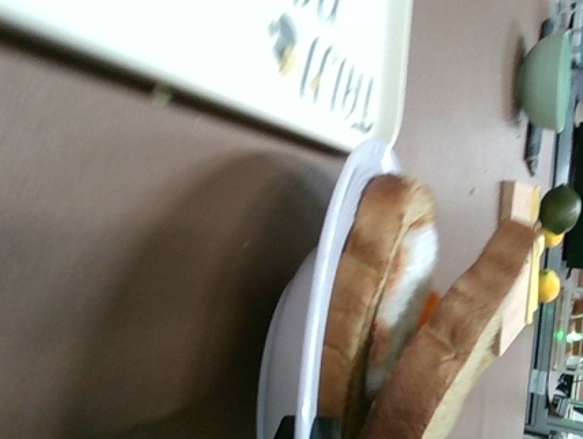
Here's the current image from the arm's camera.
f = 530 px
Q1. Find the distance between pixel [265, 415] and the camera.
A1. Maybe 6.7 inches.

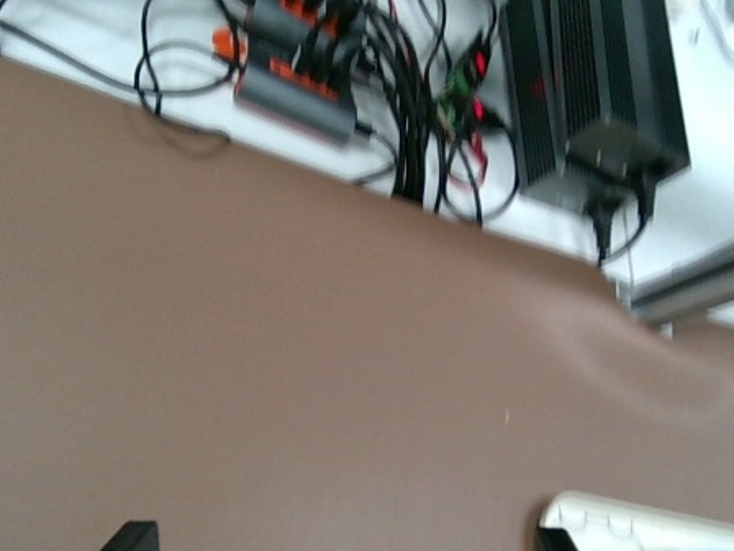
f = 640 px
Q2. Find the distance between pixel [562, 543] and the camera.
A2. Maybe 5.3 inches.

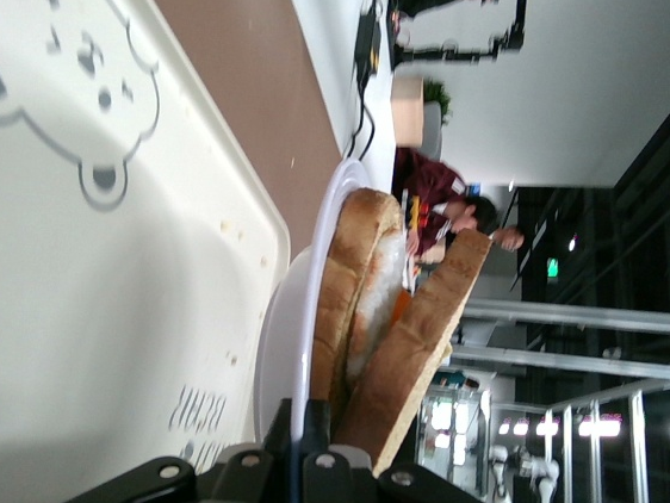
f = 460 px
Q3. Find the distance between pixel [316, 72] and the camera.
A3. Maybe 24.2 inches.

